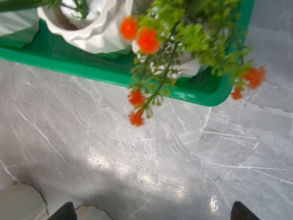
From the end effector fingertips to the pot at <98, 33> it is 0.144 m.
